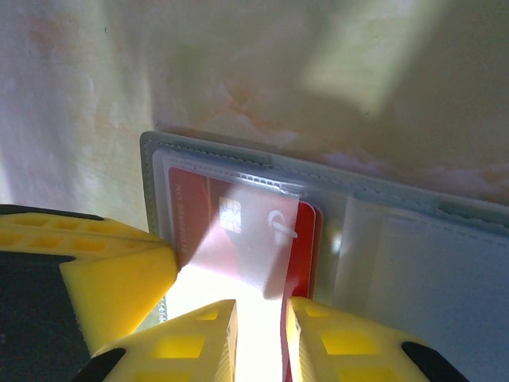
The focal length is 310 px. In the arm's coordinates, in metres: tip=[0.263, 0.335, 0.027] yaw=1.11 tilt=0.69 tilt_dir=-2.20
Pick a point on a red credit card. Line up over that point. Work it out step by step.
Red credit card: at (238, 219)
Going straight down, the gripper lands at: (272, 304)
Error right in the image: about -0.011 m
Error up in the image: about 0.027 m
Image right, in the arm's axes = (cos(yaw), sin(yaw)) = (cos(1.11), sin(1.11)) = (0.445, 0.896)
Image up, in the arm's axes = (-sin(yaw), cos(yaw)) = (-0.896, 0.445)
Move = error right * image right + error up * image up = -0.011 * (0.445, 0.896) + 0.027 * (-0.896, 0.445) = (-0.029, 0.002) m
Target = tip + move = (0.263, 0.335) + (-0.029, 0.002) = (0.234, 0.337) m
Length of the move = sqrt((-0.029)^2 + 0.002^2) = 0.029 m
Lined up already (within 0.02 m)? 0.029 >= 0.02, so no
